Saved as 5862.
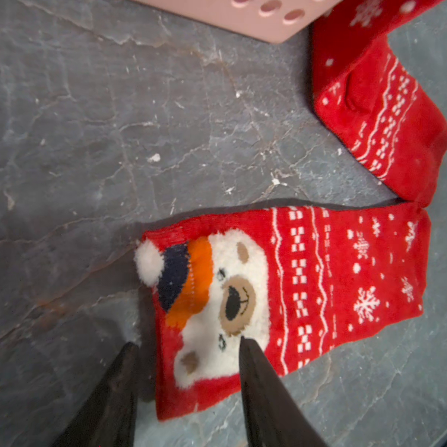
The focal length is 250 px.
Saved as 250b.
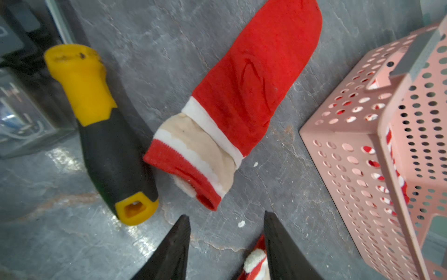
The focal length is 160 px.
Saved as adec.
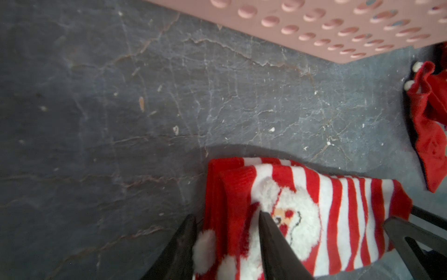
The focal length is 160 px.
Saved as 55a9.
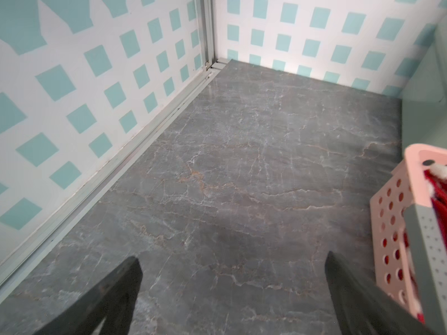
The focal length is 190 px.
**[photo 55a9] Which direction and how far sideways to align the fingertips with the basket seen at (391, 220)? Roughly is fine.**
right: 0.15 metres

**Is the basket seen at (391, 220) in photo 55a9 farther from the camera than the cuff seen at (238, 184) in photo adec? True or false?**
true

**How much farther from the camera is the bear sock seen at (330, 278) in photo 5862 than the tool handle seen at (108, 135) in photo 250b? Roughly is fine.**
0.06 metres

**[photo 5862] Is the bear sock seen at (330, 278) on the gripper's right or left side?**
right

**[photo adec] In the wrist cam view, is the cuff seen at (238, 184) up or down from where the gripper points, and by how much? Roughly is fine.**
up: 0.03 metres

